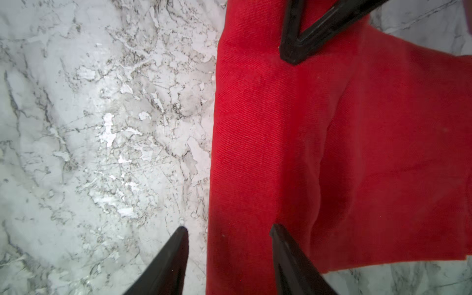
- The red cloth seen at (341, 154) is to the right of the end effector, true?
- yes
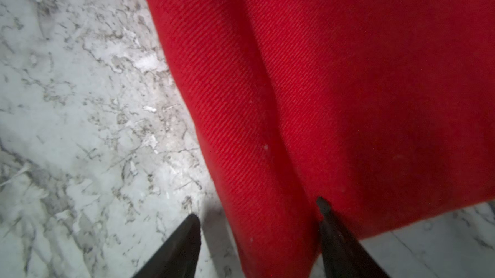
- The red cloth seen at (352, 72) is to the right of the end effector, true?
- yes
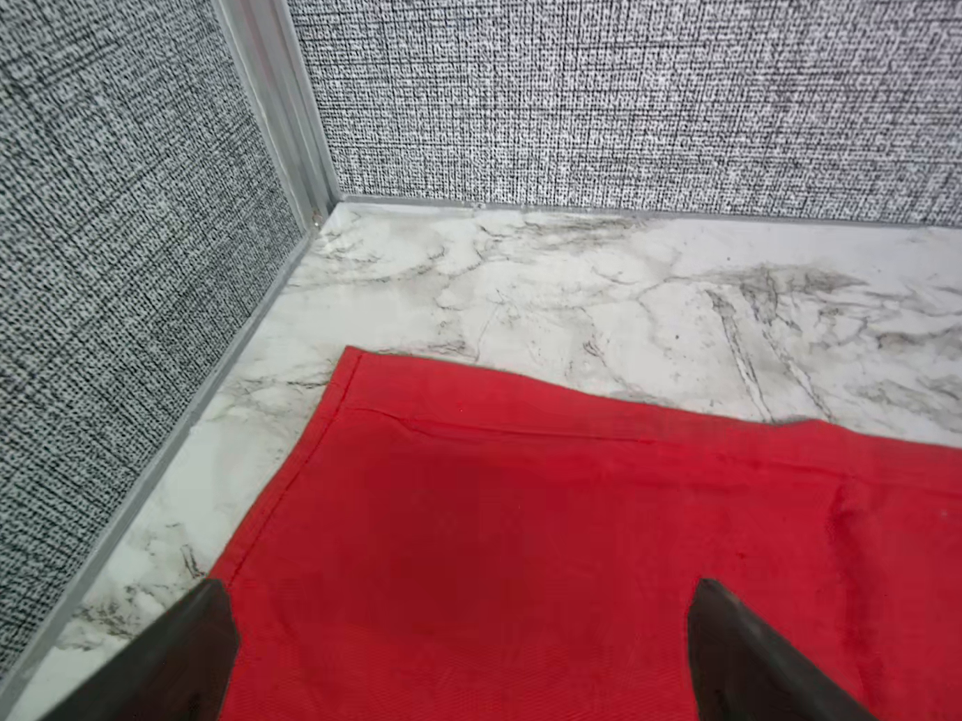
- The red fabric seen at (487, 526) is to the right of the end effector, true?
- yes
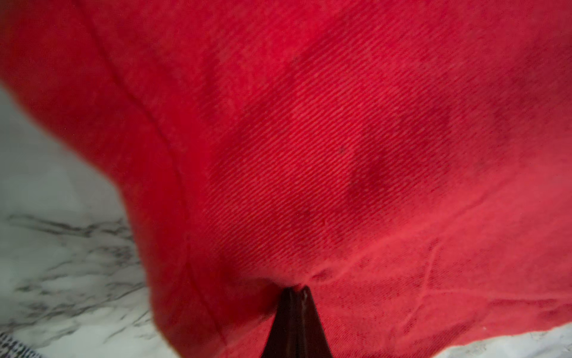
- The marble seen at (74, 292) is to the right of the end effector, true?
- no
